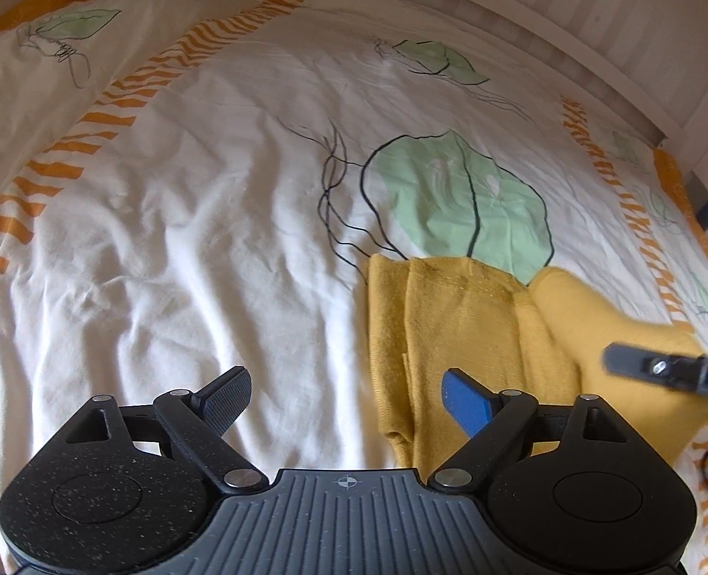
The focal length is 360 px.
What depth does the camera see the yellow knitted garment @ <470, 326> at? Somewhere near 10.1 in.
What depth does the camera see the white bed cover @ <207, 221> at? Somewhere near 9.4 in.
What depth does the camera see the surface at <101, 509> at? Somewhere near 1.5 in.
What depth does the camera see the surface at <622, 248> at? Somewhere near 16.6 in.
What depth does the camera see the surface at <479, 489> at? Somewhere near 2.2 in.
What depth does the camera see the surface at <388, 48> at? Somewhere near 24.4 in.
